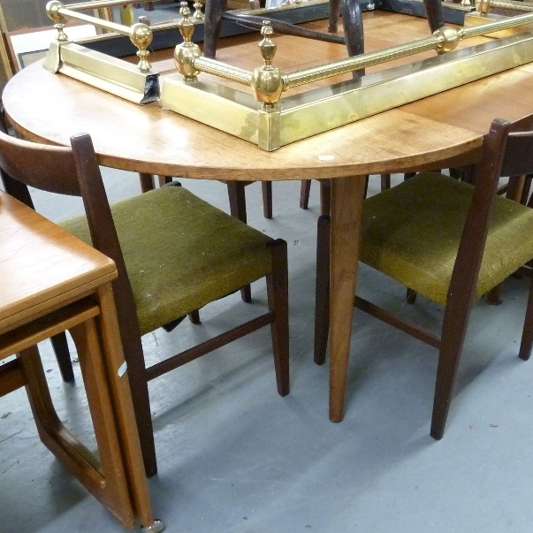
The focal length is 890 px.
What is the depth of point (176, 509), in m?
1.950
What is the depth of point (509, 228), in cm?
210.4
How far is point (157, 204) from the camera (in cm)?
212.9
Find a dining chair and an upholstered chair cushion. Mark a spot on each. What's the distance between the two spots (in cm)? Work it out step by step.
Dining chair: pixel (151, 254), depth ≈ 192.9 cm
Upholstered chair cushion: pixel (180, 253), depth ≈ 193.0 cm
Gap in the image plane ≈ 6.3 cm
Depth gap = 193.0 - 192.9 = 0.1 cm
Straight-line distance = √(gap in the image plane² + depth gap²) = √(6.3² + 0.1²) = 6.3 cm
